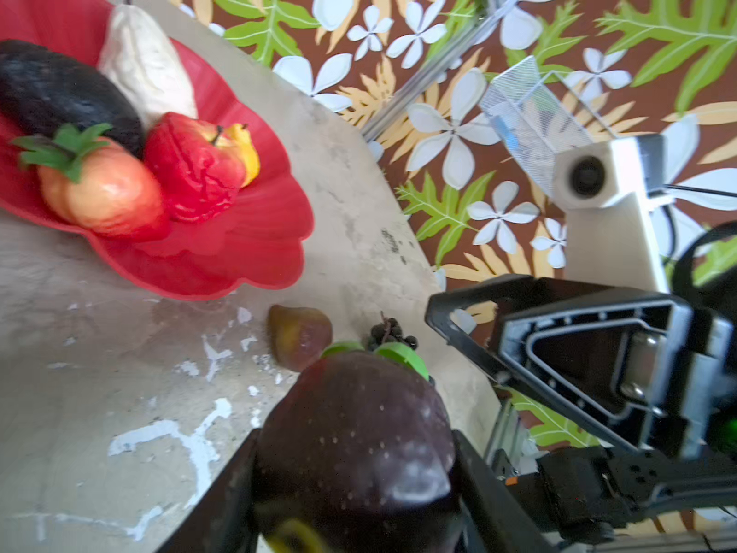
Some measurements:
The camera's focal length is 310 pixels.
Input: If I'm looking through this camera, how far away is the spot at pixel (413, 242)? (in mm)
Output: 719 millimeters
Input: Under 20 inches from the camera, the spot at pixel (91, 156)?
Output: yes
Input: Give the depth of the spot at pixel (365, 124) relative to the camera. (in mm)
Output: 857 millimeters
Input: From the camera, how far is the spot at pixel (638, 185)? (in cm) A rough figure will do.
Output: 16 centimeters
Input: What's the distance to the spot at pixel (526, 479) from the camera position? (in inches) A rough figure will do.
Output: 17 inches
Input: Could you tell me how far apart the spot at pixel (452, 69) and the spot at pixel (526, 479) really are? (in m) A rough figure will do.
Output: 0.81 meters
